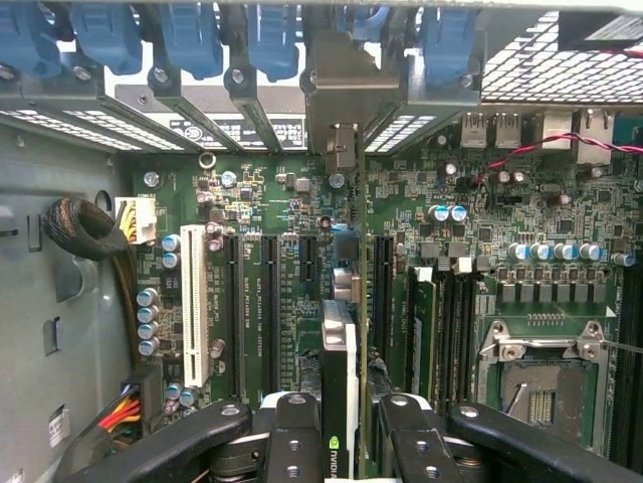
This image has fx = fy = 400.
1. How far off is the CPU socket at column 543, row 386 from the blue latches at column 190, row 36? Answer in a sentence.
As the crow flies, the blue latches at column 190, row 36 to the CPU socket at column 543, row 386 is 246 millimeters.
2. Is the blue latches at column 190, row 36 less than 50 millimeters away from where the picture was taken? Yes or no?
No
3. Compare the spot at column 19, row 413 with the motherboard at column 280, row 201: which one is closer to the camera? Answer in a sentence.
Out of the spot at column 19, row 413 and the motherboard at column 280, row 201, closest to the camera is the spot at column 19, row 413.
4. Between the CPU socket at column 543, row 386 and the spot at column 422, row 30, which is nearer the lens? Answer in a sentence.
Comparing the spot at column 422, row 30 with the CPU socket at column 543, row 386, the nearer to the camera is the spot at column 422, row 30.
